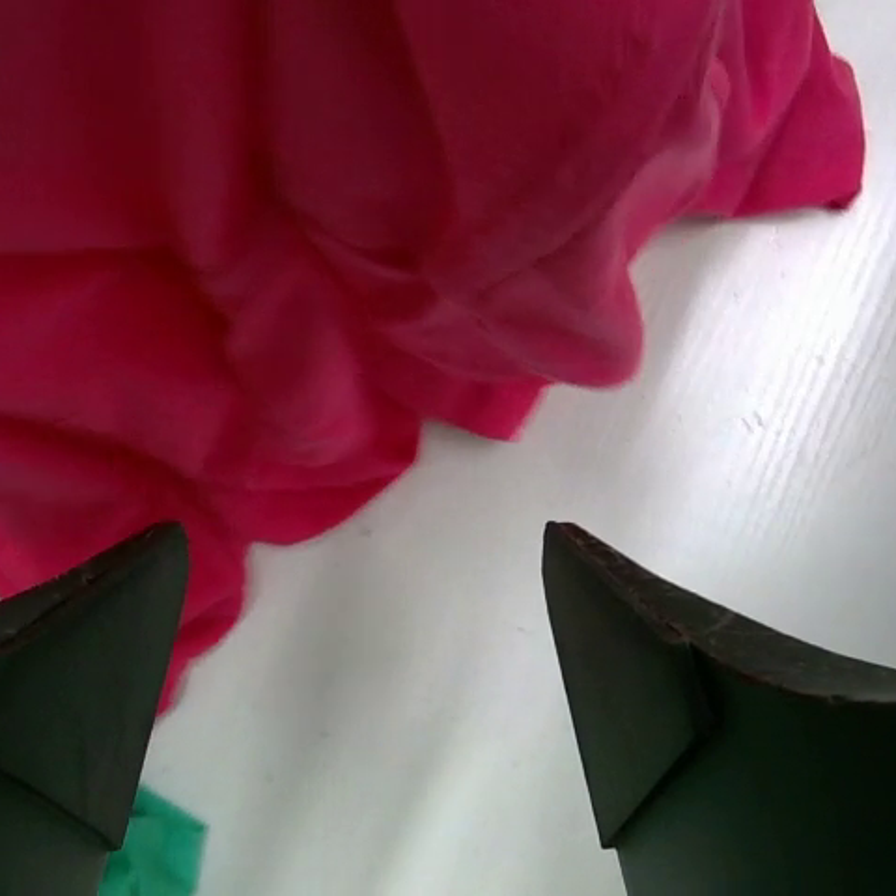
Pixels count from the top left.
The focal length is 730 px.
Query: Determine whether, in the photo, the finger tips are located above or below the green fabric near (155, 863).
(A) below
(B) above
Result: B
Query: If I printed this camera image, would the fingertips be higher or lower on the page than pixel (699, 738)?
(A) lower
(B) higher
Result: B
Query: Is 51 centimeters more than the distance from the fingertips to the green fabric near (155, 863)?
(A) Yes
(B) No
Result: A
